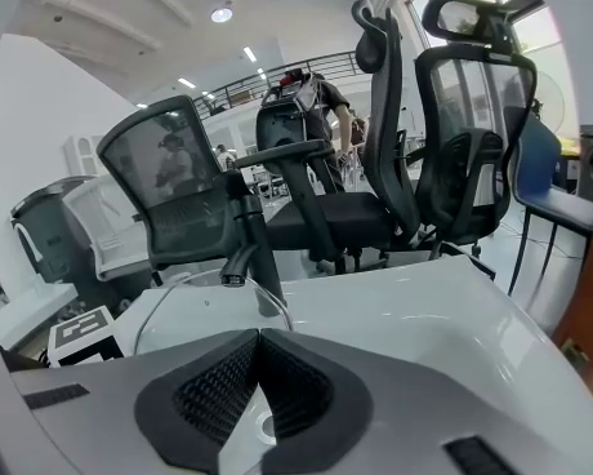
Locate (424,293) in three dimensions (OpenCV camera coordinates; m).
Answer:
(0.191, 0.082, 0.264)

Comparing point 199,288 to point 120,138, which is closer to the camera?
point 199,288

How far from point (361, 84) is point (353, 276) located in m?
6.146

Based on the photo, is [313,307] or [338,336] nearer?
[338,336]

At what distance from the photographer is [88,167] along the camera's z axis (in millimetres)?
1503

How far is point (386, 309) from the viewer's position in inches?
10.21

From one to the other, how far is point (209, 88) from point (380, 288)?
6868mm

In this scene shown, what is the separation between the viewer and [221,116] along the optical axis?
5027 mm

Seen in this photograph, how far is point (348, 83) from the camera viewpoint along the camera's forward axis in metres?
4.537

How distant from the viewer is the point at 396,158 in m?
0.597

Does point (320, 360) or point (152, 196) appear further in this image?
point (152, 196)

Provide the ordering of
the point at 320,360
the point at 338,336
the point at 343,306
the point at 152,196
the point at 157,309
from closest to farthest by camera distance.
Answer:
the point at 320,360
the point at 338,336
the point at 343,306
the point at 157,309
the point at 152,196

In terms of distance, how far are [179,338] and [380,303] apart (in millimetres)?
320

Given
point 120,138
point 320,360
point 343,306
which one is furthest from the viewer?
point 120,138

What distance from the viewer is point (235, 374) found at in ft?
0.253

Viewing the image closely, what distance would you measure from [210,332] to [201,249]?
495 mm

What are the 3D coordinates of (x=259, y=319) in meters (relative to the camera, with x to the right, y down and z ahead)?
(-0.055, 0.129, 0.286)

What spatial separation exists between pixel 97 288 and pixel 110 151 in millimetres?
920

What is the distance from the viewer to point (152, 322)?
0.973 feet

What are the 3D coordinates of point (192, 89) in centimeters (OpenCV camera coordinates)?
(-296.8, -452.1, 442.4)

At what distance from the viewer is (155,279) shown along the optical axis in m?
1.088

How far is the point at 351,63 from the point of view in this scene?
172.69 inches

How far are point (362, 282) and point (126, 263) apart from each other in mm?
1107
